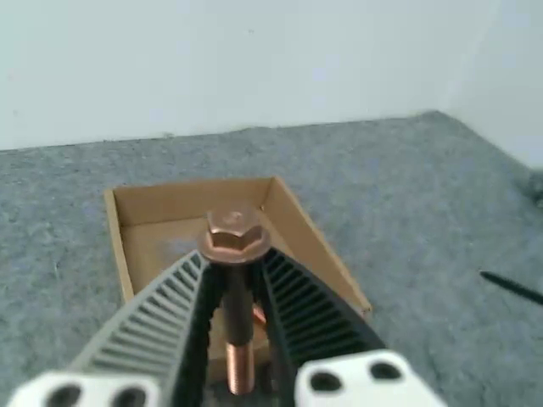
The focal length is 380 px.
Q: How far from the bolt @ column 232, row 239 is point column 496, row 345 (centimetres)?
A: 27.7cm
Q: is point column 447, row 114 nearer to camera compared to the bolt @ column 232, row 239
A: No
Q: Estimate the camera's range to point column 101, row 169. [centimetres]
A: 38.2cm
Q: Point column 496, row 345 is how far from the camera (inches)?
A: 11.4in
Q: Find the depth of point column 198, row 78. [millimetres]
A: 430mm
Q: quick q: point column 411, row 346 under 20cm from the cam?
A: No
